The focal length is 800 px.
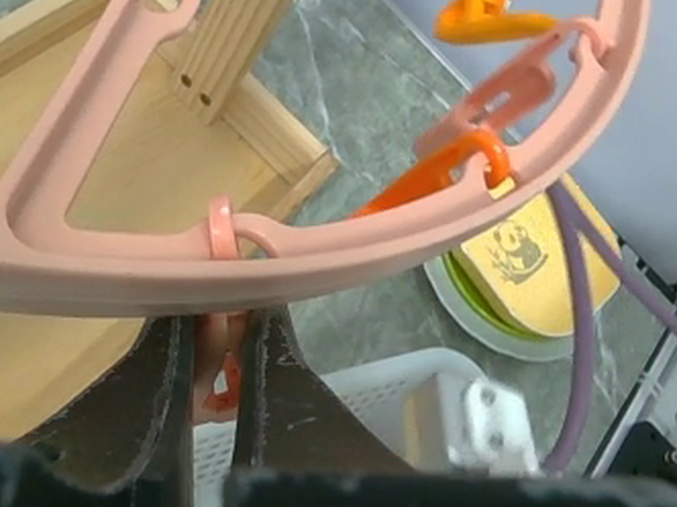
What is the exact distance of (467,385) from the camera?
315mm

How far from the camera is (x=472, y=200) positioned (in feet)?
0.49

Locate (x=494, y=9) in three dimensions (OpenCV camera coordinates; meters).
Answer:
(0.053, -0.084, 0.276)

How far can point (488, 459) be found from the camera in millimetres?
294

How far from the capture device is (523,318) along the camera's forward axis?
0.63m

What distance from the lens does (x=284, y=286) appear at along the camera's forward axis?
0.12 m

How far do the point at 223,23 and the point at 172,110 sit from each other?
102 mm

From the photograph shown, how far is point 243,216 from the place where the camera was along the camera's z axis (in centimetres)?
12.5

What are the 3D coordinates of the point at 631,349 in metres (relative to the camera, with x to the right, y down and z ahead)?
(0.259, 0.085, 0.741)

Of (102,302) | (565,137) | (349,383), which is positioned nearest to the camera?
(102,302)

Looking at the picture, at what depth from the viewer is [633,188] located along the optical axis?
0.80 m

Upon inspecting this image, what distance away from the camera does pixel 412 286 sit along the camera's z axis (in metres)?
0.65

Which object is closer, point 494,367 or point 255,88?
point 255,88

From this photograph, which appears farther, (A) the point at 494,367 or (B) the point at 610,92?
(A) the point at 494,367

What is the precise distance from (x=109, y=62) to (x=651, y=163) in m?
0.73

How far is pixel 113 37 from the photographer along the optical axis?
12.8 cm

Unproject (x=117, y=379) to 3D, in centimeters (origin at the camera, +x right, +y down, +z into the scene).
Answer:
(-2.8, 1.6, 9.8)

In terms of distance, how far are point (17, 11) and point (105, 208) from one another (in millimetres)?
150

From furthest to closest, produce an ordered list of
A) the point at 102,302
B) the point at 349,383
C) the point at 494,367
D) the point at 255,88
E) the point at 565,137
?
the point at 494,367
the point at 255,88
the point at 349,383
the point at 565,137
the point at 102,302

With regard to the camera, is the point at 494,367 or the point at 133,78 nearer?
the point at 133,78

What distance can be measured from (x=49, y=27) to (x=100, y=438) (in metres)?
0.54

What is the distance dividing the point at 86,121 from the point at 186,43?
0.48 m

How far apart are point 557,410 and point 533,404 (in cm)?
2.4
